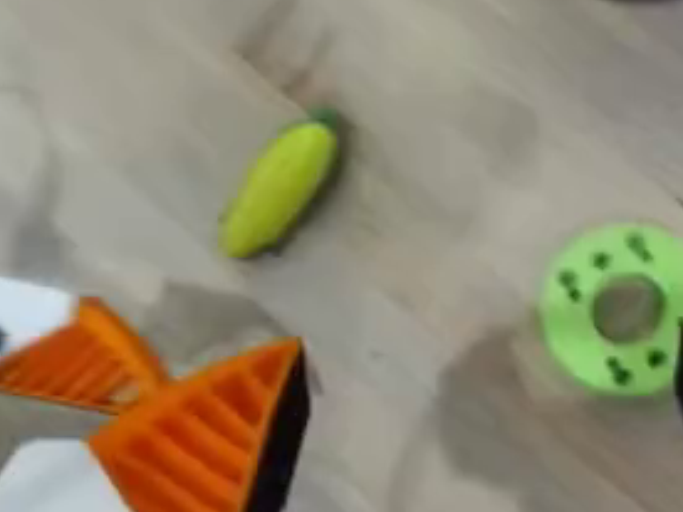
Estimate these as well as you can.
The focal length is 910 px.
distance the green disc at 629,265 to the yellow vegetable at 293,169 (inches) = 7.0
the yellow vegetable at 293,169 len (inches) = 3.6
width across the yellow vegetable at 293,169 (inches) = 1.4
